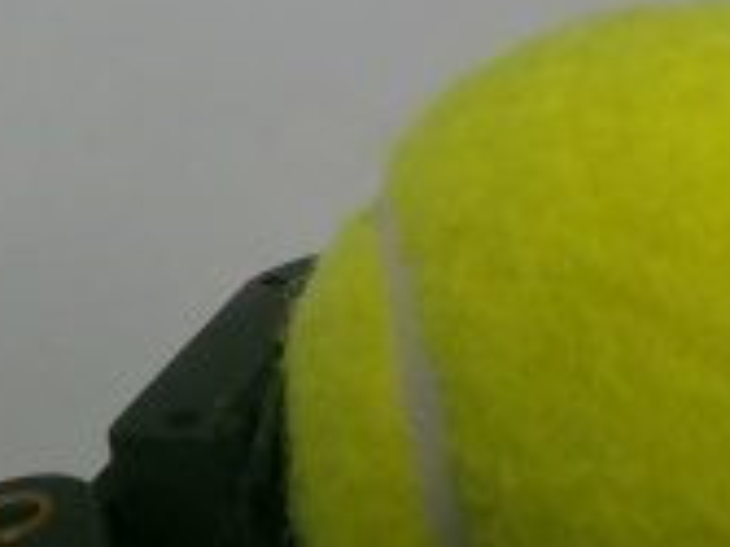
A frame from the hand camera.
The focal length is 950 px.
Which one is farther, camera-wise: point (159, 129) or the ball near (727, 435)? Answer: Point (159, 129) lies farther out.
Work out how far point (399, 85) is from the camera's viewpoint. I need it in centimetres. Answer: About 22.6cm.
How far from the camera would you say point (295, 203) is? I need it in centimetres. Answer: It's about 21.3cm away.
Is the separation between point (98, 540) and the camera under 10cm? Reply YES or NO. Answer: YES
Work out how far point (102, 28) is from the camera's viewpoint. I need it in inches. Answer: I'd say 8.9in.
